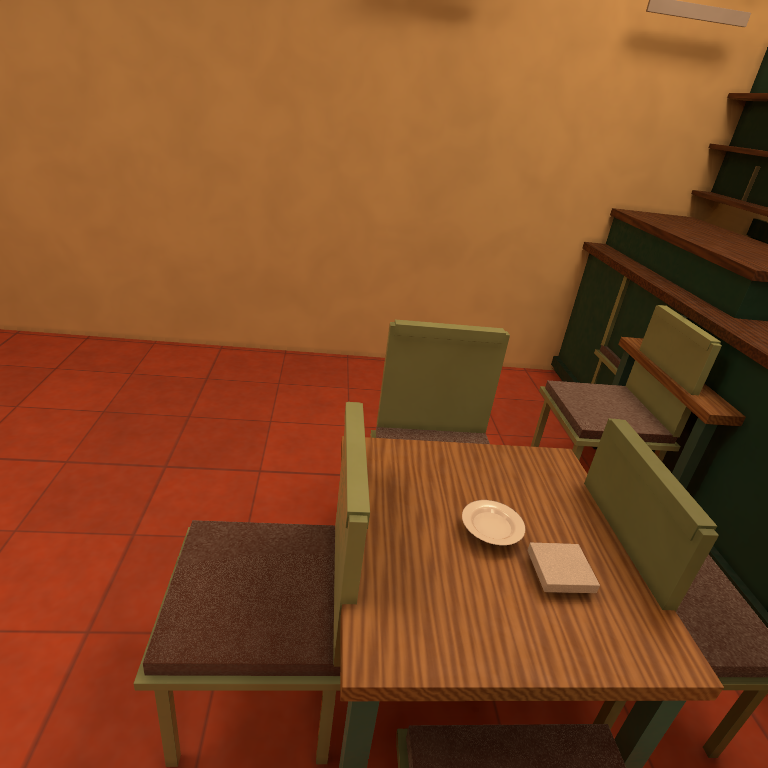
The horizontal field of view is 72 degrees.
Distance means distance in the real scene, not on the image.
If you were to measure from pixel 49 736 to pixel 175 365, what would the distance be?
2.442 m

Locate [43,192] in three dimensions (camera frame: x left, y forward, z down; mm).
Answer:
(2209, 3427, -1242)

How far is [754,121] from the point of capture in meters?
3.378

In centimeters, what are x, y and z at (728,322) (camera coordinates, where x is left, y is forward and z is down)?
(-164.2, 251.8, -29.3)

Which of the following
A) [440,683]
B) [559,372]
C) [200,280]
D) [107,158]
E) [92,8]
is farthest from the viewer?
[559,372]

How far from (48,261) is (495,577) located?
12.148 feet

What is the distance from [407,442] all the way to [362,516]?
0.743m

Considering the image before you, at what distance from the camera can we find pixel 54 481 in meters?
2.543

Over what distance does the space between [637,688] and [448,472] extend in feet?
2.554

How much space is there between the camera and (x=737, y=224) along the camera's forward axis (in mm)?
3854

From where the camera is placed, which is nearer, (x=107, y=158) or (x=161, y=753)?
(x=161, y=753)

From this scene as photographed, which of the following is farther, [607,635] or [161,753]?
[161,753]

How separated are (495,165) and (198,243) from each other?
6.862 ft

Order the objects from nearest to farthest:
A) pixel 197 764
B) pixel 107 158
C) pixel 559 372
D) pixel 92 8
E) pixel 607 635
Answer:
pixel 607 635
pixel 197 764
pixel 92 8
pixel 107 158
pixel 559 372

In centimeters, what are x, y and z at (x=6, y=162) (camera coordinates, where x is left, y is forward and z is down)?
(237.9, 332.9, -139.6)

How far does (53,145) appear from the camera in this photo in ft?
10.831

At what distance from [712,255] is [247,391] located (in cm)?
279.3

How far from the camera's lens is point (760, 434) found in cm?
227.0

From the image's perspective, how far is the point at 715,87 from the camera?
3405 mm

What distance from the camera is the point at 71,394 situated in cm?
321.3

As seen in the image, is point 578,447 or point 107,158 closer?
point 578,447

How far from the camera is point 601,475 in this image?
167.4 cm

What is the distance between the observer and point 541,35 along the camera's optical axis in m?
3.200
